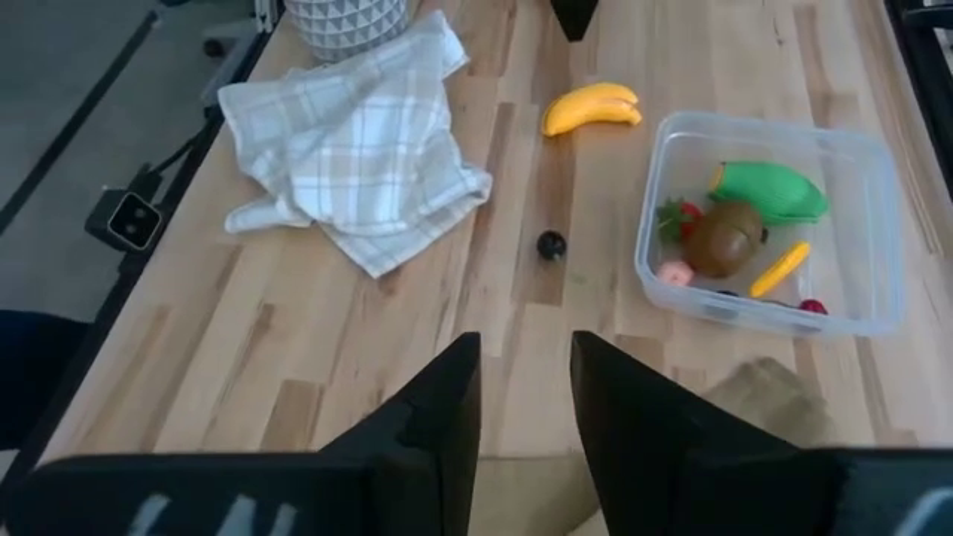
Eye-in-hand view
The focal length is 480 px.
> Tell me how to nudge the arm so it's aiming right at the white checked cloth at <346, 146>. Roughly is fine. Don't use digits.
left fourteen centimetres, then up one centimetre
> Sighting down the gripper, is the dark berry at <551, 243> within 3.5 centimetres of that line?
nope
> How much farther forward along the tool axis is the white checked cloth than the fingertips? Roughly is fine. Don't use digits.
thirty-five centimetres
